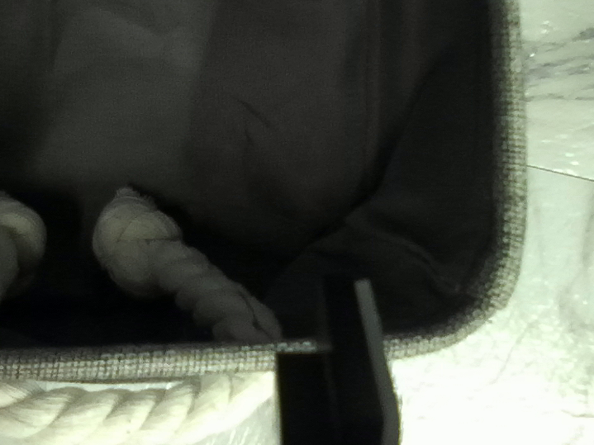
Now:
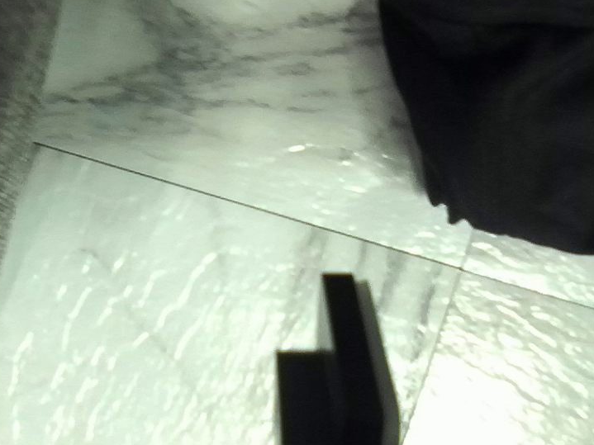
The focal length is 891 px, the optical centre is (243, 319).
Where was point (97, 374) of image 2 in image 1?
hidden
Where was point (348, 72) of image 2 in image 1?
out of view
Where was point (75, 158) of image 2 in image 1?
hidden
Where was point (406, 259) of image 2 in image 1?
out of view
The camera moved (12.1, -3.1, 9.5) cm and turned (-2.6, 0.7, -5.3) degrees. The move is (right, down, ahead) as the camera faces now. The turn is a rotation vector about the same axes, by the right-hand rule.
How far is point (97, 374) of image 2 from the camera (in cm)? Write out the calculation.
Same point in image 1: hidden, so can't triangulate
Estimated depth ≈ 25.4 cm
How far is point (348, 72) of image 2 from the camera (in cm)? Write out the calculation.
Same point in image 1: out of view, so can't triangulate
Estimated depth ≈ 25.1 cm
